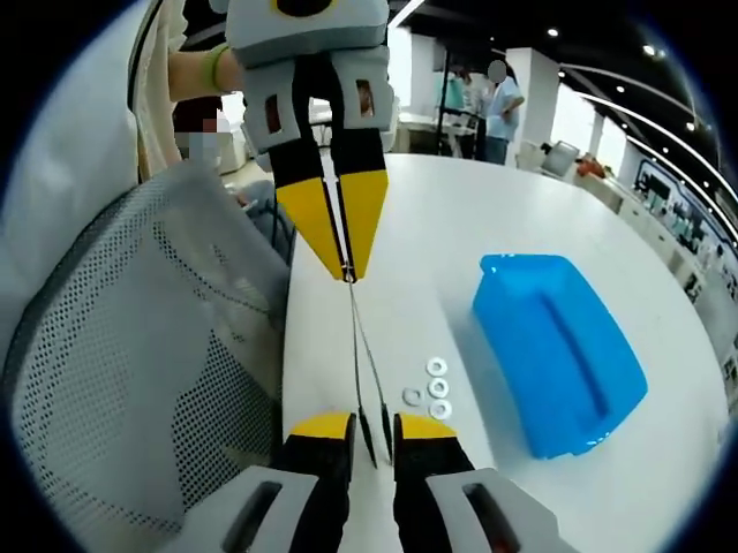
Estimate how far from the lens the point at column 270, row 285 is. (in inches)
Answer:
9.0
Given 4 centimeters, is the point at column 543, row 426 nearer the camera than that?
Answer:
no
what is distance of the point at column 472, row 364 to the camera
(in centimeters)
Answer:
17.4
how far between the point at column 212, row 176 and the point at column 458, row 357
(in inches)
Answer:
10.2
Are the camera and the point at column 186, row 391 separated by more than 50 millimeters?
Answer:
yes
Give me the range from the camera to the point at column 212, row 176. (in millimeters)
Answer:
163
